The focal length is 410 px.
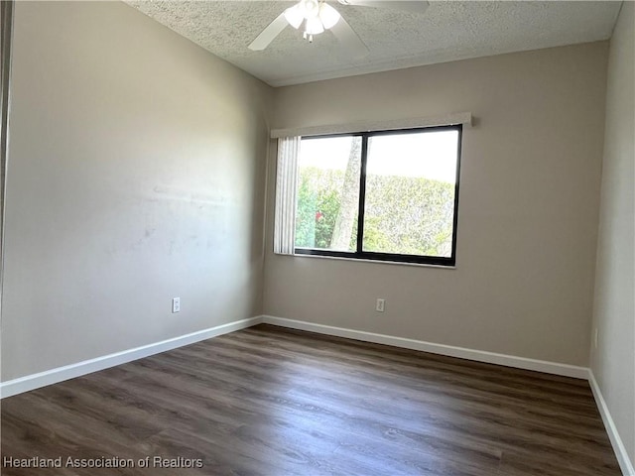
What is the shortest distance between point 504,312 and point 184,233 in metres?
2.76

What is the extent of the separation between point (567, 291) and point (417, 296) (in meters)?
1.17

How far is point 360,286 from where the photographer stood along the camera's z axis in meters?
3.98

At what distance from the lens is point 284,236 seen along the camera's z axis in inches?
170

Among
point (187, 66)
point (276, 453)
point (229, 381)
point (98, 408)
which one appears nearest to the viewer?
point (276, 453)

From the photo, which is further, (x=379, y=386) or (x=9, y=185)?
(x=379, y=386)

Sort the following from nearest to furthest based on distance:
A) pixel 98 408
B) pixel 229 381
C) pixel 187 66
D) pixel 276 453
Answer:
pixel 276 453
pixel 98 408
pixel 229 381
pixel 187 66

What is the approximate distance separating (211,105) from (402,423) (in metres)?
3.00

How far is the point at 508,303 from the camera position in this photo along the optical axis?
3.34 meters

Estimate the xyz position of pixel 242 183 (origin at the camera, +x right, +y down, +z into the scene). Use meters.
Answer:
(-0.76, -0.55, 4.13)

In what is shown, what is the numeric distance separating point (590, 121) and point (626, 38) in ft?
2.59

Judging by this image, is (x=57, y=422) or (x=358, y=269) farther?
(x=358, y=269)

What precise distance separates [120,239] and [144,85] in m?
1.17

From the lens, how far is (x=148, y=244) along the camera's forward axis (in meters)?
3.18

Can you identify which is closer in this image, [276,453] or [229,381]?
[276,453]

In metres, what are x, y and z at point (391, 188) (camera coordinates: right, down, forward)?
(0.70, -0.47, 3.89)

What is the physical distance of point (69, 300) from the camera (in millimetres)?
2656

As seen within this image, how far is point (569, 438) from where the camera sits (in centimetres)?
214

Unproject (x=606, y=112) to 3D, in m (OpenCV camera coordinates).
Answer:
(2.11, -0.92, 2.97)

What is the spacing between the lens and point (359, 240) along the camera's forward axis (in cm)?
404

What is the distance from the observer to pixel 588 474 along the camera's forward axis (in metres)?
1.83

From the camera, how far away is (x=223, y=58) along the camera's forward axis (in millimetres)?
3752

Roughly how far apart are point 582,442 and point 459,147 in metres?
2.37
